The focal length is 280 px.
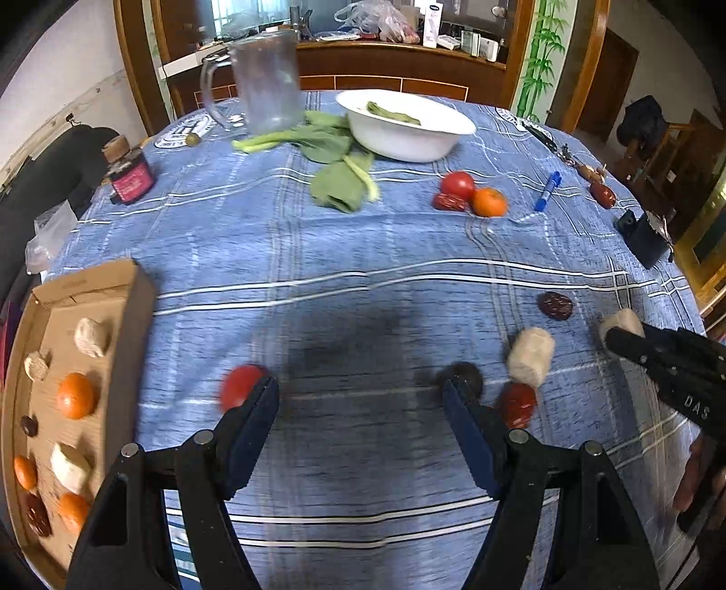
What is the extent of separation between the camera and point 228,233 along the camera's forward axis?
0.191m

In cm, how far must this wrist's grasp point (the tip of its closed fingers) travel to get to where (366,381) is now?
2.2

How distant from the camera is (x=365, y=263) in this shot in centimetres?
19.2

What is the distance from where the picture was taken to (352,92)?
254 mm

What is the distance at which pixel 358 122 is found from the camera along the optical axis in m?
0.231

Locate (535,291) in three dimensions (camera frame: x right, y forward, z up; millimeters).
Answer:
(135, 187, 11)

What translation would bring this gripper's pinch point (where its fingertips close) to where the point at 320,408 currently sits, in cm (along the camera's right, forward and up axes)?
(-2.2, 1.2, -2.1)

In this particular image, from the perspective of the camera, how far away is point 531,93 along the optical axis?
2.081ft

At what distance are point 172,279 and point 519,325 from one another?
0.864 ft

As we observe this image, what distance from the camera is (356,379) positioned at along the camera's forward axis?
15.2 cm

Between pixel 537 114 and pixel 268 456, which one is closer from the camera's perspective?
pixel 268 456

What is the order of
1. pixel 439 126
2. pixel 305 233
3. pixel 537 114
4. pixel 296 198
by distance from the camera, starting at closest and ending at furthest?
pixel 305 233
pixel 296 198
pixel 439 126
pixel 537 114

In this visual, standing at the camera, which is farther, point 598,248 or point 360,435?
point 598,248

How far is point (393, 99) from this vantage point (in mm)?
278

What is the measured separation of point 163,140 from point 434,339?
20.00 inches

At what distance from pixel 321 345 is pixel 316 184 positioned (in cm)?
15.5

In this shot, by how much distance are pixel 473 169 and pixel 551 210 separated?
0.100 meters

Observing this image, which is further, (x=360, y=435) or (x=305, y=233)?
(x=305, y=233)

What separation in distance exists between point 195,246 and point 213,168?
14.7cm

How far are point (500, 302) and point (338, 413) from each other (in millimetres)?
131

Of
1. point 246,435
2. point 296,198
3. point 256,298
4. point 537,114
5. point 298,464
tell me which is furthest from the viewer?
point 537,114

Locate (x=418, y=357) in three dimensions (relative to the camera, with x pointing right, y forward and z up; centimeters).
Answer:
(3.3, 15.8, -3.0)

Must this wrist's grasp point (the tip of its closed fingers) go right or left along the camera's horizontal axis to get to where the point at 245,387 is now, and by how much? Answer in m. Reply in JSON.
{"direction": "left", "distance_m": 0.057}

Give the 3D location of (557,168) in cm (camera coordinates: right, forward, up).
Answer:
(28.5, 29.4, 19.9)

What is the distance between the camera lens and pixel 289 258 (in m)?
0.196

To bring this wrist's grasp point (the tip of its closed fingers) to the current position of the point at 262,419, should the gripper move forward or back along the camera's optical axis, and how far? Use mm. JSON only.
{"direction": "back", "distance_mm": 42}

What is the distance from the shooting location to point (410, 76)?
0.598m
